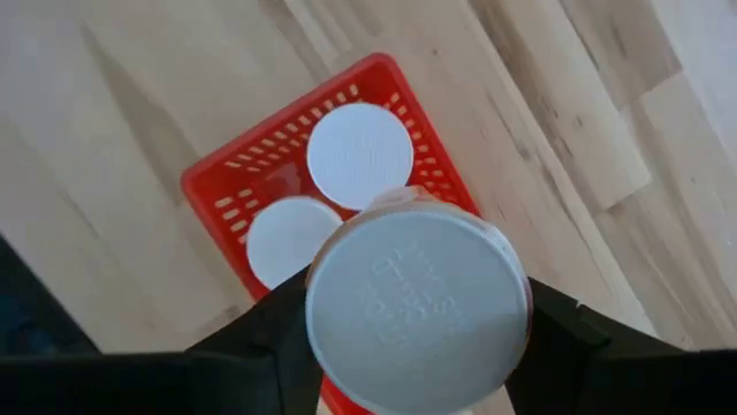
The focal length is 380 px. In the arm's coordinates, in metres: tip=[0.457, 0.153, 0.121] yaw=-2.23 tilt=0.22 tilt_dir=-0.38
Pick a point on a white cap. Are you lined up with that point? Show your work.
White cap: at (415, 311)
Spot straight below the gripper: (410, 272)
Offset right in the image ≈ 0.000 m
Offset up in the image ≈ 0.003 m
Image right, in the arm's axes = (cos(yaw), sin(yaw)) = (cos(-2.23), sin(-2.23)) = (-0.612, -0.790)
Image up, in the arm's axes = (-sin(yaw), cos(yaw)) = (0.790, -0.612)
Move = offset right × image right + offset up × image up = 0.000 × (-0.612, -0.790) + 0.003 × (0.790, -0.612) = (0.002, -0.002) m
Goal = tip + move = (0.457, 0.153) + (0.002, -0.002) = (0.459, 0.151) m
Length of the move = √(0.002² + (-0.002)²) = 0.003 m
Lined up (within 0.02 m)? 0.003 < 0.02, so yes
